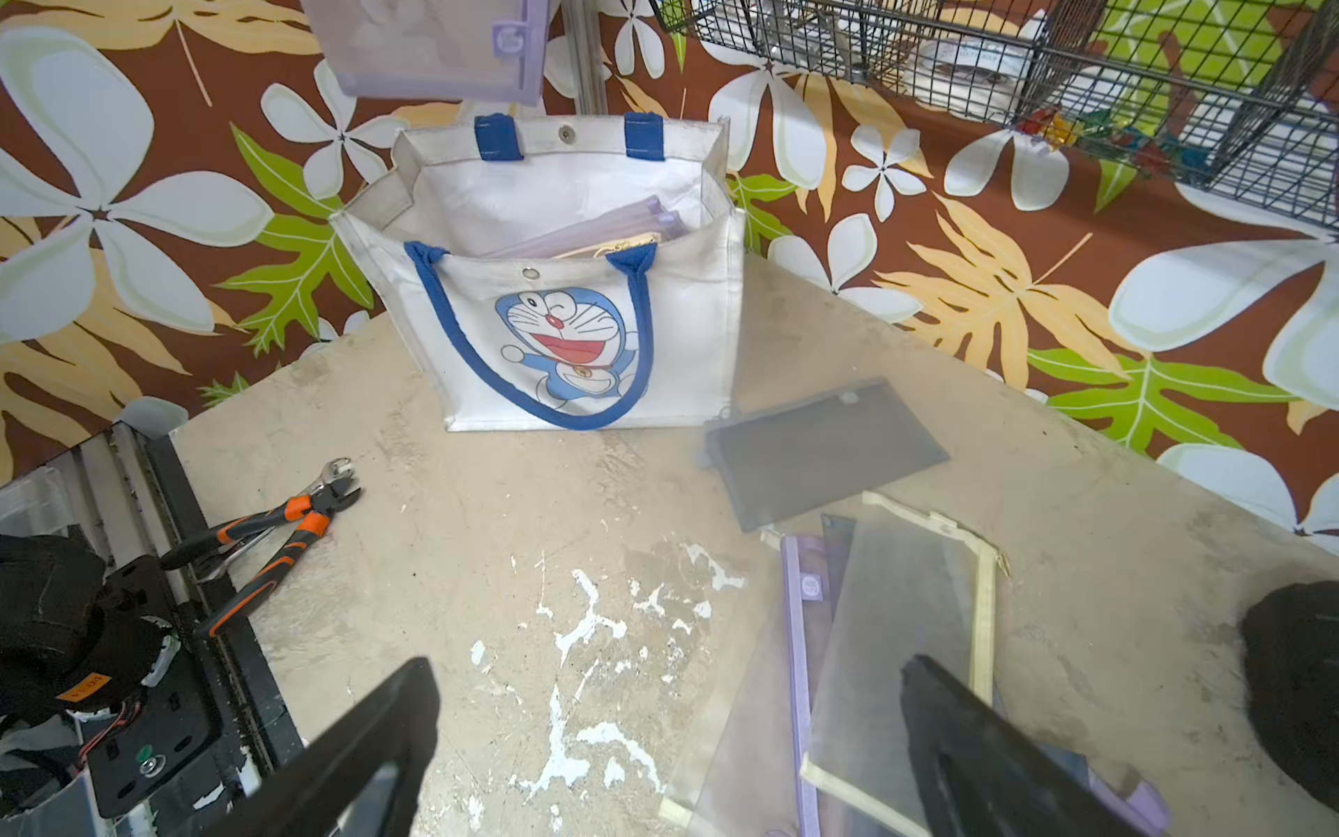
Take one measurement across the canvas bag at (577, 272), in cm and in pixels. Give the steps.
Actual span ≈ 29.9 cm
Opposite edges: (364, 272), (741, 272)
Span in the image = 741 - 364 = 377 px
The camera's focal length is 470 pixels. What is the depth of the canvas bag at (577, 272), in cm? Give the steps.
Depth = focal length * actual span / span in the image = 470 * 29.9 / 377 = 37.3 cm
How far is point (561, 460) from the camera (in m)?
0.499
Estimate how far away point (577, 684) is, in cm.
37.6
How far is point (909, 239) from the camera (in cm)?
55.5
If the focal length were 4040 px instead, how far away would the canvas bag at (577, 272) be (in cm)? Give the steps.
Depth = focal length * actual span / span in the image = 4040 * 29.9 / 377 = 320.4 cm
